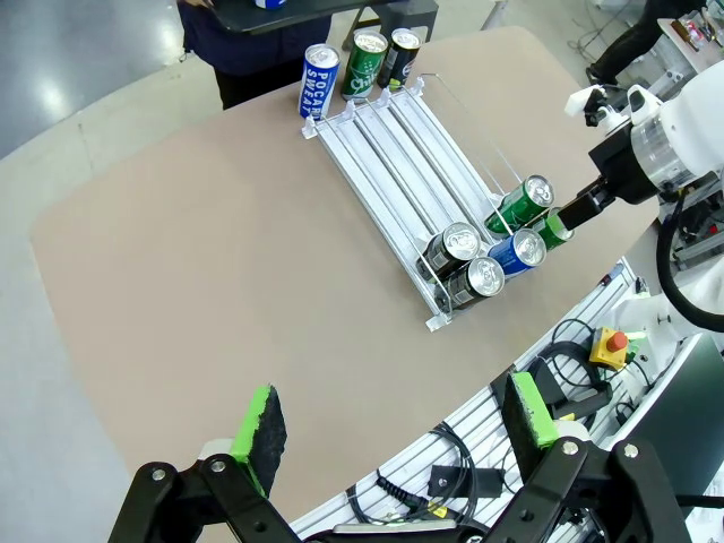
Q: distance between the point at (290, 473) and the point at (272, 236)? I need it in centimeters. 33.3 centimeters
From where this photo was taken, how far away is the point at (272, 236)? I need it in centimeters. 58.1 centimeters
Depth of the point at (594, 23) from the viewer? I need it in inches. 95.2 inches
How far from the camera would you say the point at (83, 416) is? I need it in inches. 45.1 inches
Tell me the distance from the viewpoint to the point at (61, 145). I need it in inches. 54.0 inches
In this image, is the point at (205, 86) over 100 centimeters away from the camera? yes
